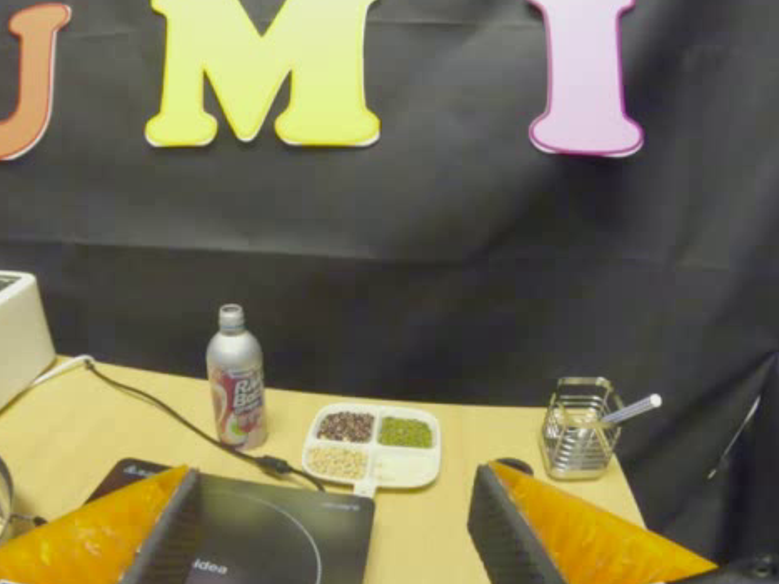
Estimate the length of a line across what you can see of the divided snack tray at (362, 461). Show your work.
Physical size ≈ 16.2 cm
Edges: (305, 441), (440, 455)
Size in the image = √((440 − 305)² + (455 − 441)²) = 136 px
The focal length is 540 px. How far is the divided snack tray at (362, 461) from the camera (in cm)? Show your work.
Depth = focal length × physical size ÷ size in the image = 540 × 16.2 ÷ 136 = 64.3 cm
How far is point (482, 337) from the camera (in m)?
0.780
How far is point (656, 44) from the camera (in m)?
0.606
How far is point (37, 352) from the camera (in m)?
0.745
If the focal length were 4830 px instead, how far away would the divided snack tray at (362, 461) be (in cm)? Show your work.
Depth = focal length × physical size ÷ size in the image = 4830 × 16.2 ÷ 136 = 575.3 cm
